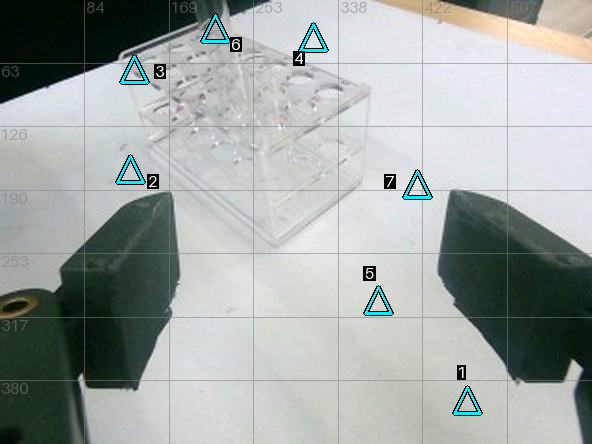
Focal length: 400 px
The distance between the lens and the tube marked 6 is 19cm.
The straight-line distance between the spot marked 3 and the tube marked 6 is 10cm.
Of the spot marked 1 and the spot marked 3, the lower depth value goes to the spot marked 1.
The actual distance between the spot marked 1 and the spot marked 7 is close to 14cm.
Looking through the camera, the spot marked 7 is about 27cm away.
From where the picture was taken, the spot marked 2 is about 30cm away.
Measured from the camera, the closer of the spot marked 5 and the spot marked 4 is the spot marked 5.
